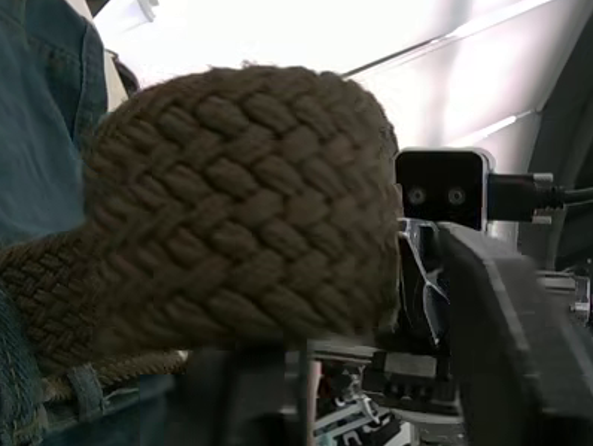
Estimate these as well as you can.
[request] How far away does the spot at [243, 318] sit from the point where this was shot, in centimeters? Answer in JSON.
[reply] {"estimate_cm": 7.1}
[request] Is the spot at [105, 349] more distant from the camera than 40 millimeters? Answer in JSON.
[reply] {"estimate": true}
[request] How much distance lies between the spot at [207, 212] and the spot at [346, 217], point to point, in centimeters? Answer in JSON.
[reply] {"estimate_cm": 1.8}
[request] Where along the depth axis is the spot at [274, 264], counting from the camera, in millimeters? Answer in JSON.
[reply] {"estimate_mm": 72}
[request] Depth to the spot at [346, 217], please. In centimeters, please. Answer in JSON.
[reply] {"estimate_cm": 7.6}
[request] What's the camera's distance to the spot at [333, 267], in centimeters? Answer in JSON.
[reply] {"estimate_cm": 7.3}
